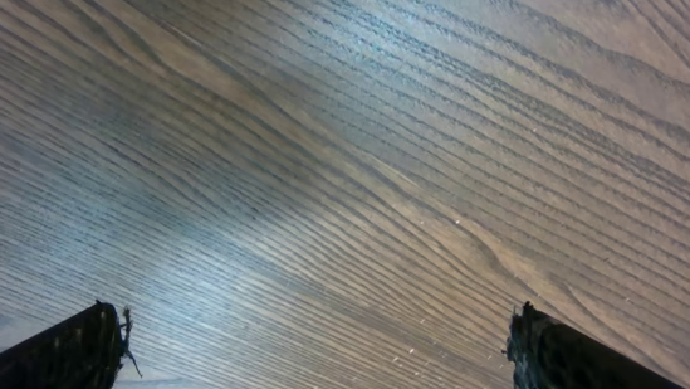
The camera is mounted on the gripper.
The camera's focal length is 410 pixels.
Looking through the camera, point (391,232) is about 21 centimetres away.
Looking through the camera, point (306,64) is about 17 centimetres away.
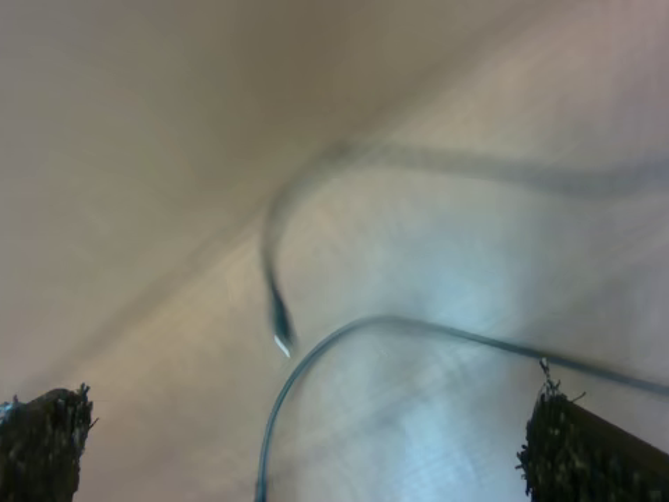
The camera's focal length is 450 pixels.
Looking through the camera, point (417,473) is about 27 centimetres away.
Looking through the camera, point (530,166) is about 28 centimetres away.
